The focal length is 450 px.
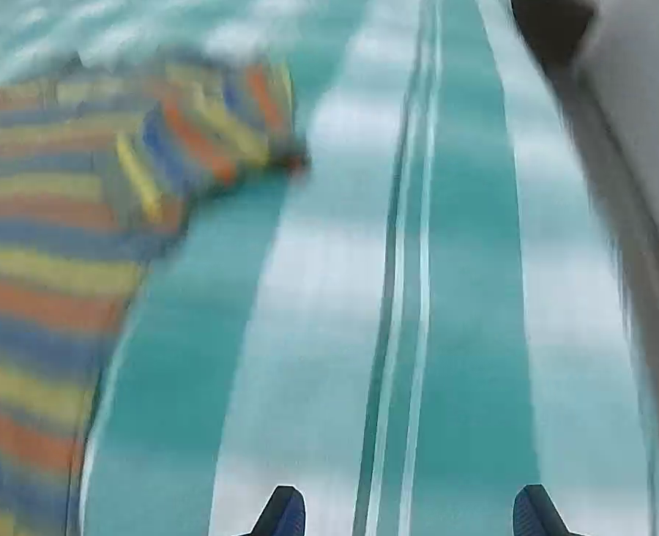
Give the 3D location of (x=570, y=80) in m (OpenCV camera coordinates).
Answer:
(1.024, -0.919, 1.735)

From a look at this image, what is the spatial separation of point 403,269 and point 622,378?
0.527ft

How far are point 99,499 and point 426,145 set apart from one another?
0.345 metres

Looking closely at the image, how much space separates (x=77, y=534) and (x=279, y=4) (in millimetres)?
687

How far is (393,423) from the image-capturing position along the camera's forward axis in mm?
232

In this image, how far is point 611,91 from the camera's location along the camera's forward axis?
1404 mm

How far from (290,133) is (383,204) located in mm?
112

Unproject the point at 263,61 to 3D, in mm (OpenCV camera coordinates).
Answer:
(-78, -230, 460)

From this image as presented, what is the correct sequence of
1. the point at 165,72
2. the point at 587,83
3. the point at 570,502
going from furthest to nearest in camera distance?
1. the point at 587,83
2. the point at 165,72
3. the point at 570,502

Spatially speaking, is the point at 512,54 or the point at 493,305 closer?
the point at 493,305

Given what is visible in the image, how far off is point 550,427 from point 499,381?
41 mm

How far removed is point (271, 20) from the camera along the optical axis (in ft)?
1.829

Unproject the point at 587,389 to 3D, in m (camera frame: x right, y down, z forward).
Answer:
(0.155, 0.068, 0.234)

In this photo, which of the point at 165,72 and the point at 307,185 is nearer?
the point at 307,185

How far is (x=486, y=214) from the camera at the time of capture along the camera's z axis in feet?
1.054

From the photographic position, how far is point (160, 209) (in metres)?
0.314

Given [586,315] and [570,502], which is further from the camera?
[586,315]

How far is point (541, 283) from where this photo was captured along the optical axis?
28.3 cm

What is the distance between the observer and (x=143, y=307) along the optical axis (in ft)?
0.877

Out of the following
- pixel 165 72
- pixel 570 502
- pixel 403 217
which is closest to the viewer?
pixel 570 502

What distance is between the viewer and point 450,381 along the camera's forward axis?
9.65 inches

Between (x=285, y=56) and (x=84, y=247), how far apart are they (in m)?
0.306

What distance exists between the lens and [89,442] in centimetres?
21.5
